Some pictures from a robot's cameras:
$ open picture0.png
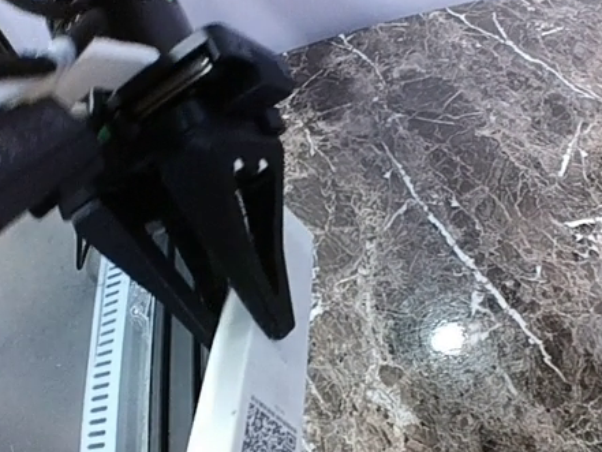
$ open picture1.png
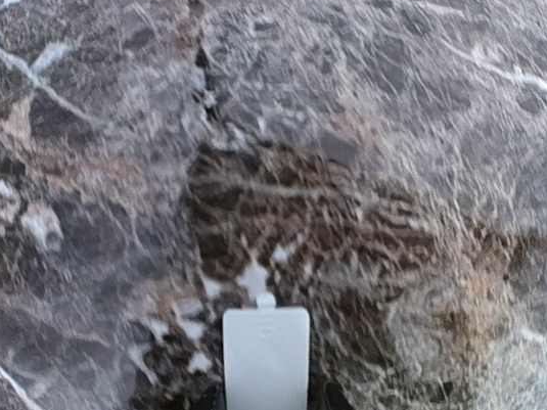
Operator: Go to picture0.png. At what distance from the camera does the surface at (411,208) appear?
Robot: about 39.3 cm
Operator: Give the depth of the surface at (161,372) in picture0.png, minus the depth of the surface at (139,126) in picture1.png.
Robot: 25.9 cm
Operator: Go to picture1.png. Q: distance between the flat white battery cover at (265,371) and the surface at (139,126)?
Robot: about 8.1 cm
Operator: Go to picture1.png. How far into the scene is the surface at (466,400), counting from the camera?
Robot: about 10.1 cm
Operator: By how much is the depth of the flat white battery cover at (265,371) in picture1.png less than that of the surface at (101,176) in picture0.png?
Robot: 5.3 cm
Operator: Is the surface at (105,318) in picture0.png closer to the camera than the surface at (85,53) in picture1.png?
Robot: nope
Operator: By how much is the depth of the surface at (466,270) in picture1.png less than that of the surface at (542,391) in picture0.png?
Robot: 16.1 cm
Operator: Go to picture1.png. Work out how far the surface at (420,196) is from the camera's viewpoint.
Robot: about 10.3 cm
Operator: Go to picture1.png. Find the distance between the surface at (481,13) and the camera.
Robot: about 11.0 cm
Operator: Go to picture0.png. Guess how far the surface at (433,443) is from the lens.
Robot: about 26.5 cm
